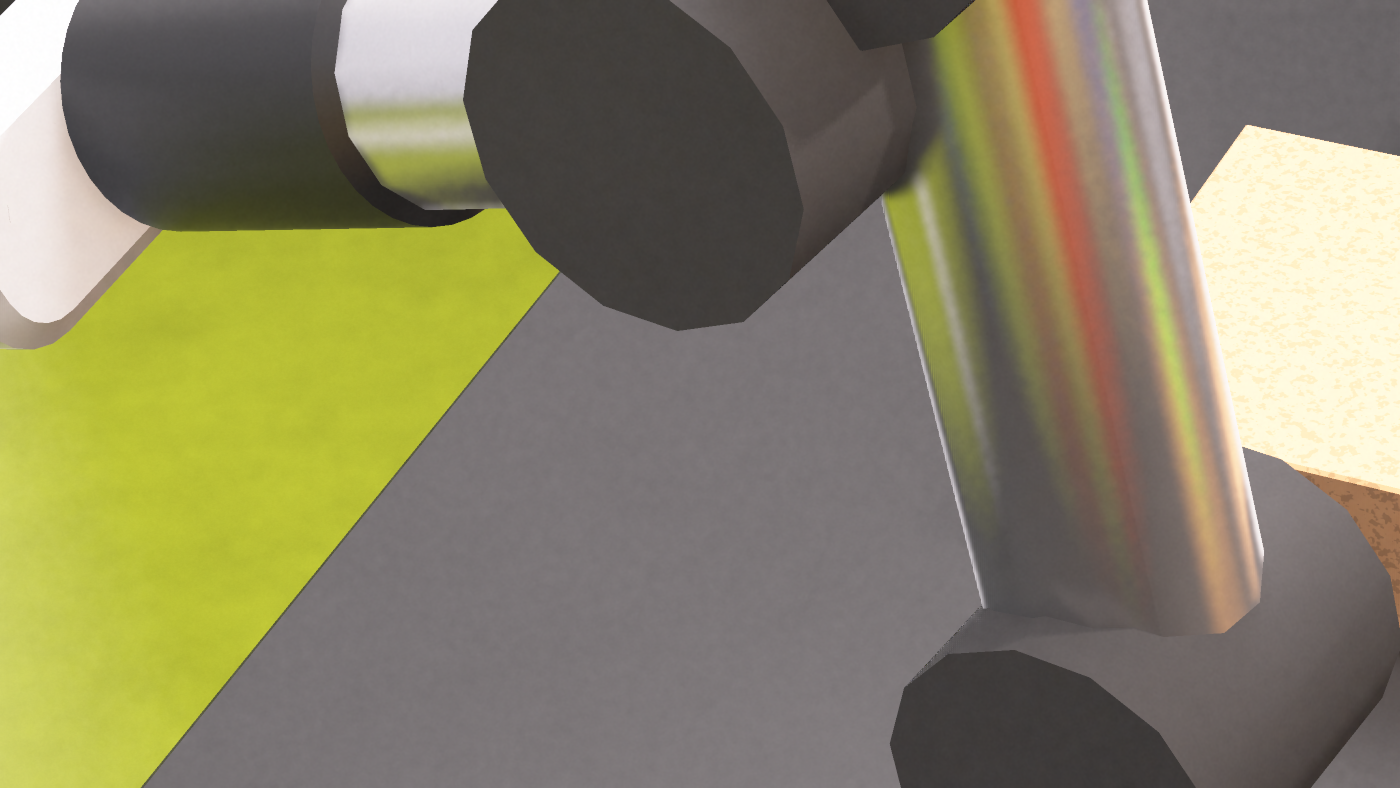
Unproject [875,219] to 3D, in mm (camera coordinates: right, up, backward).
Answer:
(43, 43, -1032)

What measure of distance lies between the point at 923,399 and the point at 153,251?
1.363 meters

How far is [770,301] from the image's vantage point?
1.005 metres

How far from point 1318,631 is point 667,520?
0.887 ft

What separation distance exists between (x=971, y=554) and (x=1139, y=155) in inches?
3.22

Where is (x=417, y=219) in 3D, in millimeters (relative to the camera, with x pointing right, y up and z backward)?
(-47, 29, -696)

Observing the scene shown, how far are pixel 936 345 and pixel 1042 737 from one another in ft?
0.219

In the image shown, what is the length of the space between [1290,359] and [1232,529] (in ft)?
0.795

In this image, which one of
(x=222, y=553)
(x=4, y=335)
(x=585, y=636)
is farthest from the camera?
(x=222, y=553)

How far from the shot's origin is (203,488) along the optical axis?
210.7 centimetres

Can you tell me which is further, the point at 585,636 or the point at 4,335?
the point at 585,636

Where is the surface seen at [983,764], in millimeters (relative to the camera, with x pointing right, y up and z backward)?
(46, -60, -686)

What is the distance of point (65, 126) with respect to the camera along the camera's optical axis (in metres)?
0.731

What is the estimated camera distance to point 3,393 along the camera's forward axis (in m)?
2.184

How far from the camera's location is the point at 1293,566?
69.1cm

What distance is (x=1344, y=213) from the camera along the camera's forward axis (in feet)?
3.138

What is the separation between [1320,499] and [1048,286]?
8.5cm

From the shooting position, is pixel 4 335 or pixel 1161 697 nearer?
pixel 1161 697

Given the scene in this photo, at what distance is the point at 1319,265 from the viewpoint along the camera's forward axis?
37.01 inches

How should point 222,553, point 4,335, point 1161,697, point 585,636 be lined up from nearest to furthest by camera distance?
point 1161,697 → point 4,335 → point 585,636 → point 222,553

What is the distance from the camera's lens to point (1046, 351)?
2.126 ft

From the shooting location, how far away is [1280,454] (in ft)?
2.899

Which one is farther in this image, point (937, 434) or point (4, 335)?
point (937, 434)
